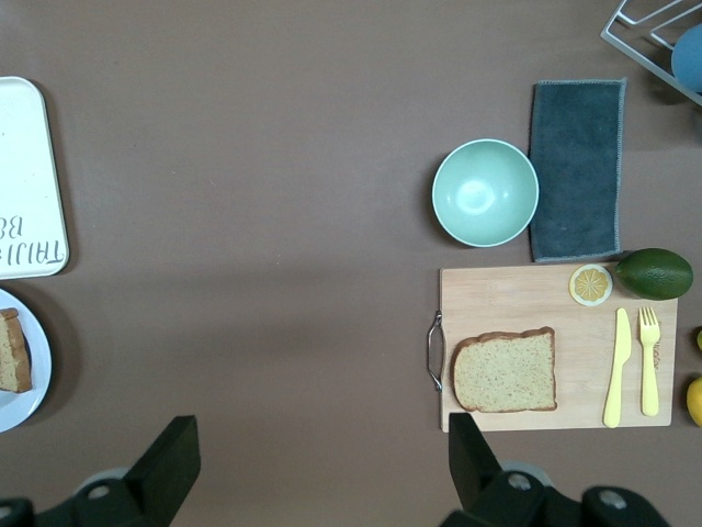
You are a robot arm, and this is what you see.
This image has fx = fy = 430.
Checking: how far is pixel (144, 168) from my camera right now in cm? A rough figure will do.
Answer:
58 cm.
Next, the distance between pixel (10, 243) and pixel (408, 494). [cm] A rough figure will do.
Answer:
67 cm.
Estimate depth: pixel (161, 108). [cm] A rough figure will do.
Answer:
57 cm.
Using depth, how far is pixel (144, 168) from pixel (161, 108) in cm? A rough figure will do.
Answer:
8 cm.
